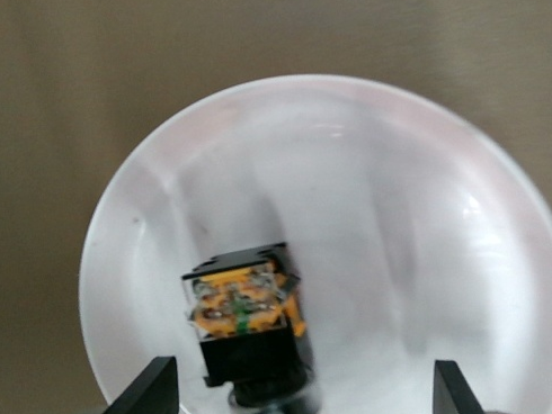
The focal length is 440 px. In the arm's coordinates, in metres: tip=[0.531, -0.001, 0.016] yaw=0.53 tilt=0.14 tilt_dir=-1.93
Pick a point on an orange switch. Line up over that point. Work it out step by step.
Orange switch: at (247, 324)
Spot straight below the gripper: (310, 370)
Offset right in the picture: about -0.020 m
Offset up in the picture: about 0.022 m
Picture right, in the arm's axes = (cos(yaw), sin(yaw)) = (cos(0.53), sin(0.53)) = (0.863, 0.506)
Picture up, in the arm's axes = (-sin(yaw), cos(yaw)) = (-0.506, 0.863)
Move = offset right * picture right + offset up * picture up = -0.020 * (0.863, 0.506) + 0.022 * (-0.506, 0.863) = (-0.028, 0.009) m
Goal = tip + move = (0.531, -0.001) + (-0.028, 0.009) = (0.503, 0.008) m
Distance to move = sqrt((-0.028)^2 + 0.009^2) = 0.029 m
Lined up before the move (within 0.02 m)? 0.029 >= 0.02, so no
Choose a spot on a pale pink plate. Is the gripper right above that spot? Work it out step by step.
Pale pink plate: at (426, 223)
Spot straight below the gripper: (310, 370)
Offset right in the picture: about 0.043 m
Offset up in the picture: about 0.055 m
Picture right, in the arm's axes = (cos(yaw), sin(yaw)) = (cos(0.53), sin(0.53)) = (0.863, 0.506)
Picture up, in the arm's axes = (-sin(yaw), cos(yaw)) = (-0.506, 0.863)
Move = offset right * picture right + offset up * picture up = 0.043 * (0.863, 0.506) + 0.055 * (-0.506, 0.863) = (0.009, 0.069) m
Goal = tip + move = (0.531, -0.001) + (0.009, 0.069) = (0.540, 0.068) m
Distance to move = sqrt(0.009^2 + 0.069^2) = 0.070 m
Lined up (within 0.02 m)? 0.070 >= 0.02, so no
